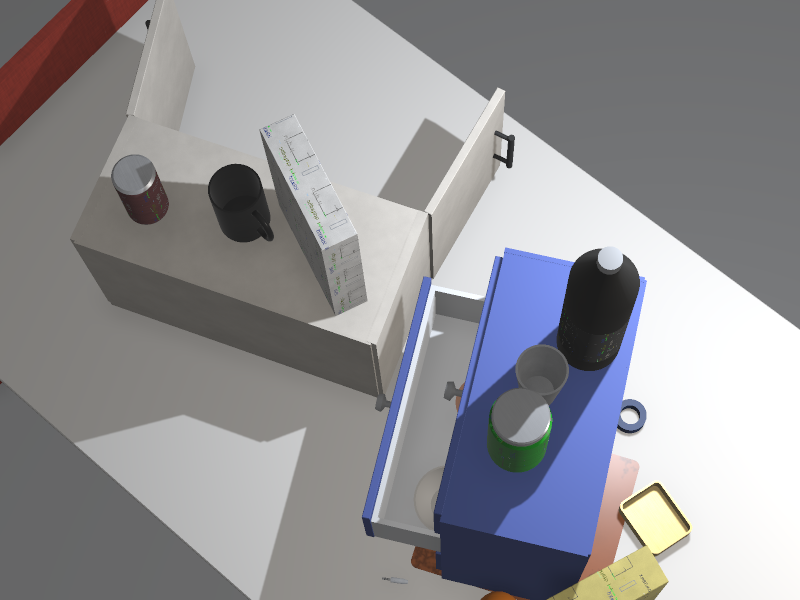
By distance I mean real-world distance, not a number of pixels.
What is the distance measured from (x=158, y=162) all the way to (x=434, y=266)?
1.627ft

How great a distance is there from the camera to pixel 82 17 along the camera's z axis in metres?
2.68

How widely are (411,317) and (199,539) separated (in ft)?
1.65

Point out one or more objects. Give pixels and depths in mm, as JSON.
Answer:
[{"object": "jar", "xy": [518, 430], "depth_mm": 1919}, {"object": "tray", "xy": [655, 518], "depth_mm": 2465}]

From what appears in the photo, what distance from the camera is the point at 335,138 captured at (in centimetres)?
271.9

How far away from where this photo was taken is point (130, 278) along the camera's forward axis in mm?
2429

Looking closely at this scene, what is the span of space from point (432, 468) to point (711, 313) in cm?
58.2

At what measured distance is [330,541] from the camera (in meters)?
2.47

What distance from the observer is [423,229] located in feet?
7.76

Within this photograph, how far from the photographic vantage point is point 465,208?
8.474 feet

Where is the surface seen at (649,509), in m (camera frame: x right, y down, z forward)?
(0.403, 0.338, 2.470)

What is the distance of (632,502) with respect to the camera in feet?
8.12

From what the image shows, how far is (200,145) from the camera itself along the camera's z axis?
2.41m

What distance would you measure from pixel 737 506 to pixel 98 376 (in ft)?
3.54

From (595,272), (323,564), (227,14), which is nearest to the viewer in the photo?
(595,272)

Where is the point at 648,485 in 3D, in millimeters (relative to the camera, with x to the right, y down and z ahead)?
(399, 298, 2459)

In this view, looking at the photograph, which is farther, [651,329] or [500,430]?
[651,329]

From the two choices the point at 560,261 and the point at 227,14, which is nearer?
the point at 560,261
